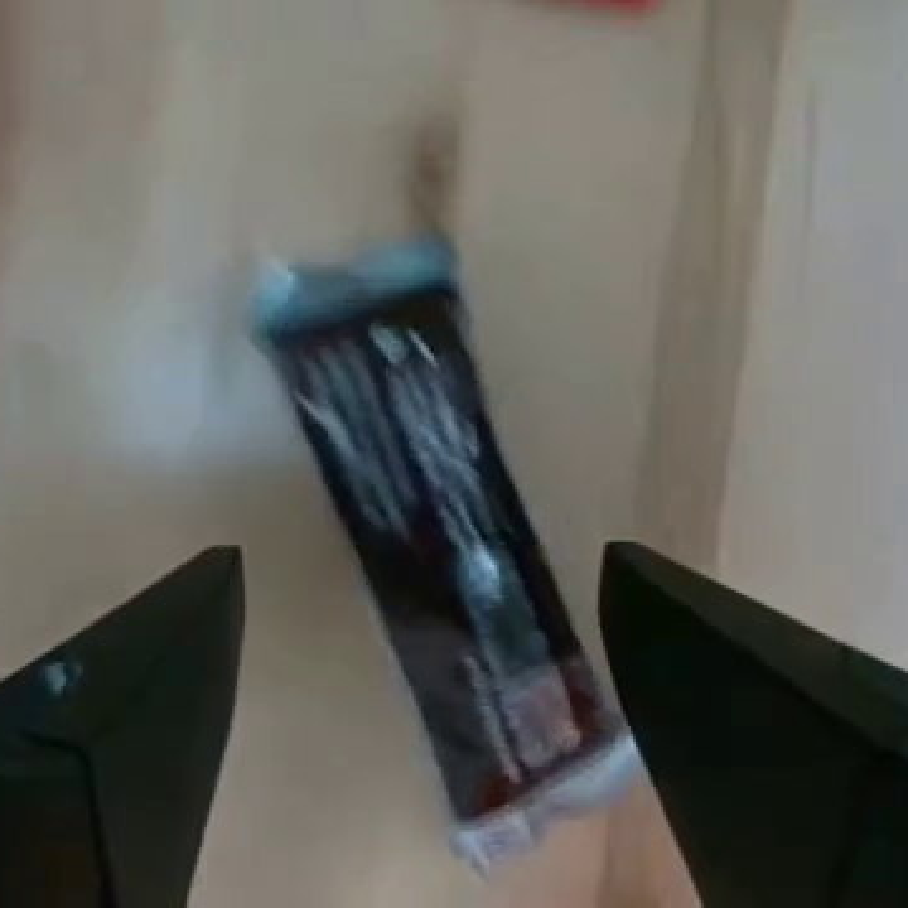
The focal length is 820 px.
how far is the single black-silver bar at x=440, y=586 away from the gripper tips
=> 0.5 cm.
